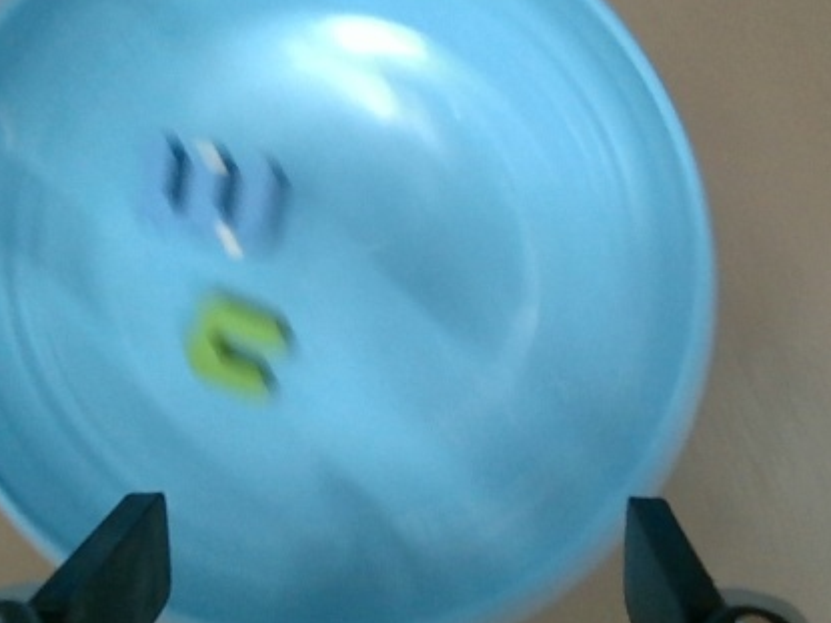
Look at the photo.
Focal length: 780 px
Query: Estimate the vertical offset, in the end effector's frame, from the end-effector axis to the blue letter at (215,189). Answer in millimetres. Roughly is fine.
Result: 74 mm up
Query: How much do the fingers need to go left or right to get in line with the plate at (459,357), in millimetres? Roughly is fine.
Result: 14 mm right
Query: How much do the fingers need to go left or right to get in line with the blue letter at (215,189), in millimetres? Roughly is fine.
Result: 50 mm left
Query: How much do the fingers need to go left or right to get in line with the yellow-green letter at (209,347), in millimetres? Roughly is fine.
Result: 53 mm left
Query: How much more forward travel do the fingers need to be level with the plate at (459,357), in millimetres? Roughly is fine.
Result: Roughly 52 mm
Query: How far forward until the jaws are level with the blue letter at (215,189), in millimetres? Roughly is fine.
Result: Roughly 47 mm
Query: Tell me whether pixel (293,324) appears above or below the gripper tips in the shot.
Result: Above
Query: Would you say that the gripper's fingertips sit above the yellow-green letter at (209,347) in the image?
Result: No
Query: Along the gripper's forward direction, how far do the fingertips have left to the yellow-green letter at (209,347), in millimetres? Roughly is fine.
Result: Roughly 48 mm
